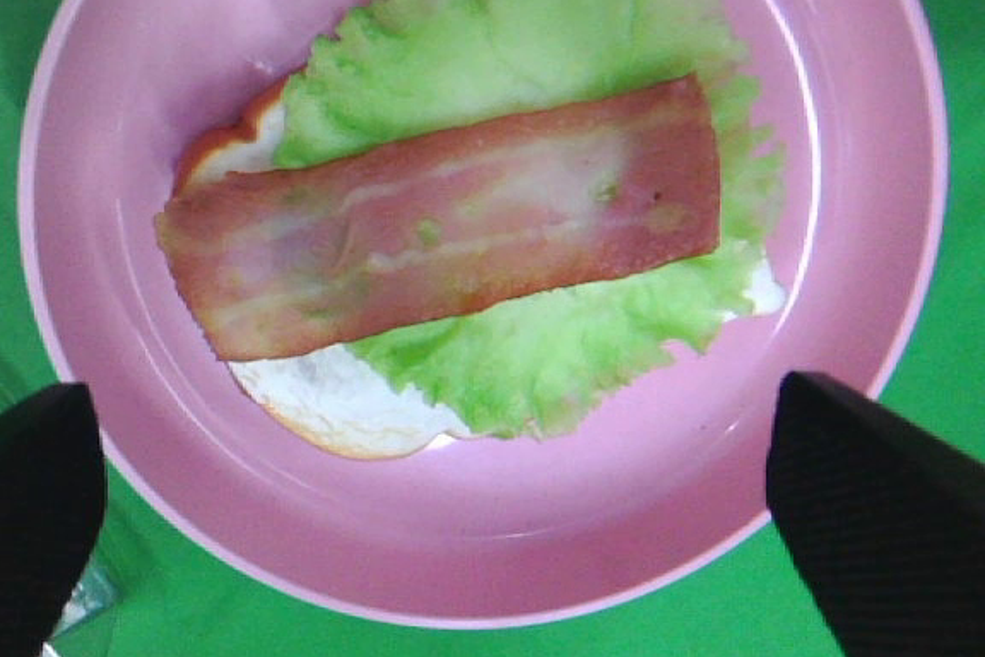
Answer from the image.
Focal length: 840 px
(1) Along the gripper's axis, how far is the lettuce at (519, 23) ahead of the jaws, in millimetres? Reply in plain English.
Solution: In the pointing direction, the distance still to close between the jaws and the lettuce at (519, 23) is 84 mm.
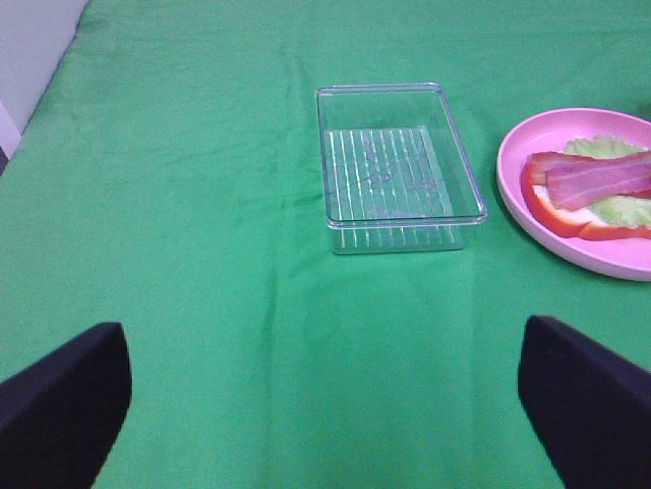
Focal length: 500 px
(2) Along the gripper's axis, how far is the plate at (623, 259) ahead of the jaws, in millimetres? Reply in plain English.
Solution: In the pointing direction, the distance still to close between the jaws and the plate at (623, 259) is 291 mm.
